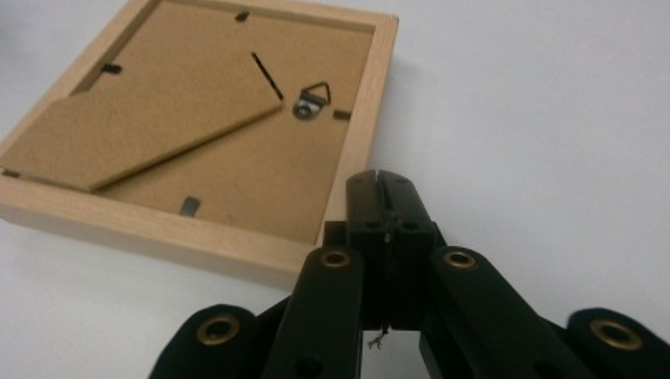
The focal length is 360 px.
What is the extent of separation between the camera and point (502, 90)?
0.577 feet

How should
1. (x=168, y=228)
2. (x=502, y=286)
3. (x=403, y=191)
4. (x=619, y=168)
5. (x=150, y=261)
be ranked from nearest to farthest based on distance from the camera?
(x=502, y=286), (x=403, y=191), (x=168, y=228), (x=150, y=261), (x=619, y=168)

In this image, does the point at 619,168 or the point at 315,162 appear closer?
the point at 315,162

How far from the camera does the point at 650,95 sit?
0.175 meters

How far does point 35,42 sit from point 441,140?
215 millimetres

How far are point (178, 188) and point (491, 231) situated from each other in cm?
11.5

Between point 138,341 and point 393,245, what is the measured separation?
0.096 meters

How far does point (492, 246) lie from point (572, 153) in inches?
2.48

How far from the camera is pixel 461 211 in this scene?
5.59 inches

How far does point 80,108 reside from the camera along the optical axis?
0.131 metres

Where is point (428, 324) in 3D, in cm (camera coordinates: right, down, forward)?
(1.9, 2.8, 7.4)

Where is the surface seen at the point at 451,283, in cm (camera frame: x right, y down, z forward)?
(2.1, 1.7, 6.4)

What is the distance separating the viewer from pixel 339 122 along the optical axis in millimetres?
137

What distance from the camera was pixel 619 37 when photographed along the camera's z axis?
0.198m

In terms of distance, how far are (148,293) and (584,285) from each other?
15.4cm

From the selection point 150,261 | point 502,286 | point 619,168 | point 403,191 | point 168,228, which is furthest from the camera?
point 619,168

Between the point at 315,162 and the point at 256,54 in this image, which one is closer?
the point at 315,162

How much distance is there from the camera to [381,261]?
0.075m

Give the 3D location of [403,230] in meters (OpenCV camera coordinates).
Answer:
(0.014, 0.008, 0.073)

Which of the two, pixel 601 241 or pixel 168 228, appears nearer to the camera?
pixel 168 228

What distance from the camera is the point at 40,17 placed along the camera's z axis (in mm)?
202

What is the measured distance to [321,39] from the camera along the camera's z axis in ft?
0.515
